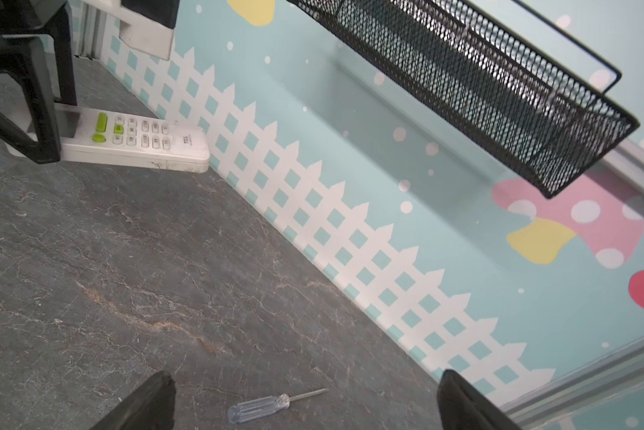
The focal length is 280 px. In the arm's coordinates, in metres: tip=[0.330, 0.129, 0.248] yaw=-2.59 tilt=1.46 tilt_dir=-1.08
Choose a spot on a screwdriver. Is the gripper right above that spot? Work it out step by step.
Screwdriver: at (252, 409)
Spot straight below the gripper: below the image
Offset right in the image ≈ 0.071 m
Offset up in the image ≈ 0.103 m
Image right, in the arm's axes = (cos(yaw), sin(yaw)) = (cos(-2.59), sin(-2.59)) = (-0.852, -0.524)
Image up, in the arm's axes = (-sin(yaw), cos(yaw)) = (0.524, -0.852)
Move = offset right × image right + offset up × image up = 0.071 × (-0.852, -0.524) + 0.103 × (0.524, -0.852) = (-0.007, -0.125) m
New position = tip + move = (0.330, 0.129) + (-0.007, -0.125) = (0.323, 0.004) m
Distance to move = √((-0.007)² + (-0.125)²) = 0.125 m
Lined up (within 0.02 m)? 0.125 ≥ 0.02, so no
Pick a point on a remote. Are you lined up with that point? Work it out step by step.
Remote: at (109, 138)
Spot straight below the gripper: below the image
Offset right in the image ≈ -0.147 m
Offset up in the image ≈ 0.176 m
Image right, in the arm's axes = (cos(yaw), sin(yaw)) = (cos(-2.59), sin(-2.59)) = (-0.852, -0.524)
Image up, in the arm's axes = (-sin(yaw), cos(yaw)) = (0.524, -0.852)
Move = offset right × image right + offset up × image up = -0.147 × (-0.852, -0.524) + 0.176 × (0.524, -0.852) = (0.217, -0.073) m
New position = tip + move = (0.330, 0.129) + (0.217, -0.073) = (0.547, 0.056) m
Distance to move = √(0.217² + (-0.073)²) = 0.229 m
Lined up (within 0.02 m)? 0.229 ≥ 0.02, so no
